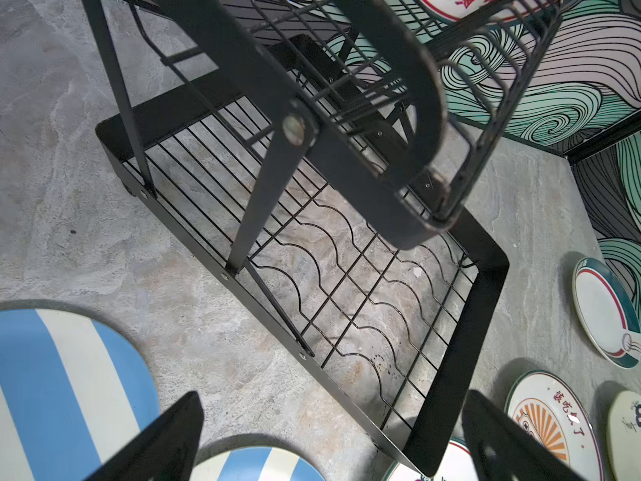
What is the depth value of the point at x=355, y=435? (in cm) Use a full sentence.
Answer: Looking through the camera, the point at x=355, y=435 is about 28.5 cm away.
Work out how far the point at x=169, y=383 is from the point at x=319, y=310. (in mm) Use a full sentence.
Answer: The straight-line distance between the point at x=169, y=383 and the point at x=319, y=310 is 151 mm.
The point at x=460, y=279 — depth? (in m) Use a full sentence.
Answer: The point at x=460, y=279 is at a depth of 0.398 m.
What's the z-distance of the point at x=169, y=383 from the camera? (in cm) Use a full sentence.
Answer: In this image, the depth of the point at x=169, y=383 is roughly 24.7 cm.
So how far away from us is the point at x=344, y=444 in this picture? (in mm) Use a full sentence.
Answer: Looking through the camera, the point at x=344, y=444 is about 279 mm away.
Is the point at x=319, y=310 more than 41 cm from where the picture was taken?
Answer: no
